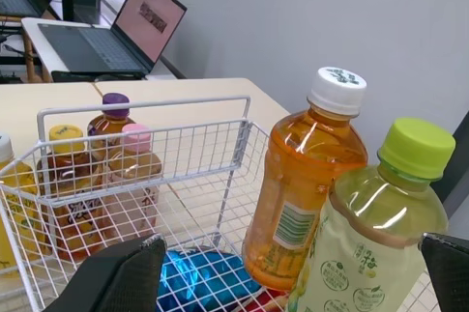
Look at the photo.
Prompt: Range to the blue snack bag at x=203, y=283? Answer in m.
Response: 0.332 meters

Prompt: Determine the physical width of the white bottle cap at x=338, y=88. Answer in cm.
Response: 2.7 centimeters

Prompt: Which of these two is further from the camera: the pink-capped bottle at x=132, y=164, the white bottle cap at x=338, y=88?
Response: The pink-capped bottle

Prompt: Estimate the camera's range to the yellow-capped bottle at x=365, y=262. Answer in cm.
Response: 17.2 centimeters

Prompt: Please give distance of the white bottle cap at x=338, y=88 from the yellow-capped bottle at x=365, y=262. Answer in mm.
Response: 90 millimeters

